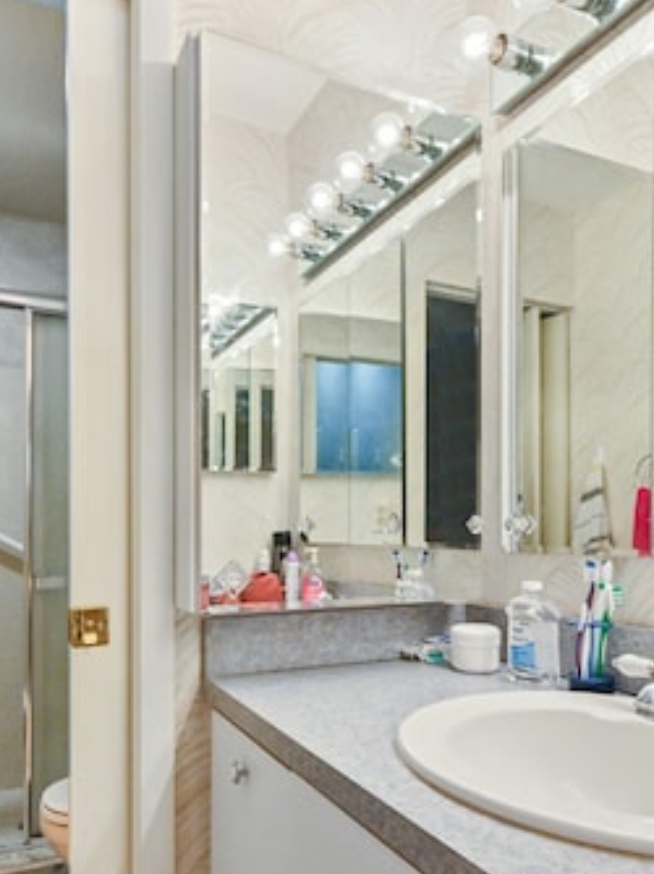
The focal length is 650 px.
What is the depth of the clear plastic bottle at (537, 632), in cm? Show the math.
Edge pixels: (533, 580), (534, 682)
True span: about 17.3 cm
Span in the image = sqrt((534 - 533)^2 + (682 - 580)^2) = 102 px
Distance = focal length * true span / span in the image = 650 * 17.3 / 102 = 110.2 cm
